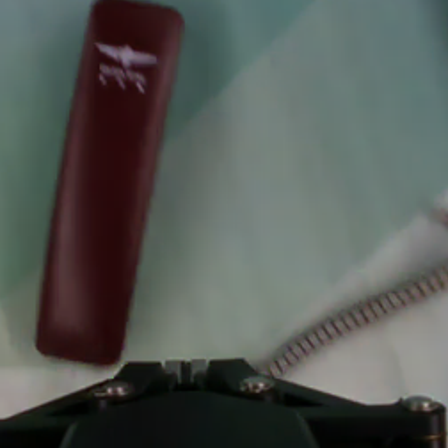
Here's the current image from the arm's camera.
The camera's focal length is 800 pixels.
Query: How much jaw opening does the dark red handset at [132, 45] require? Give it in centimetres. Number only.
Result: 4.7
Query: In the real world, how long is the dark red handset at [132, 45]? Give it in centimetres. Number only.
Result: 18.7
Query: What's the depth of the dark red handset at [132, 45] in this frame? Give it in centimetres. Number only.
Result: 39.7
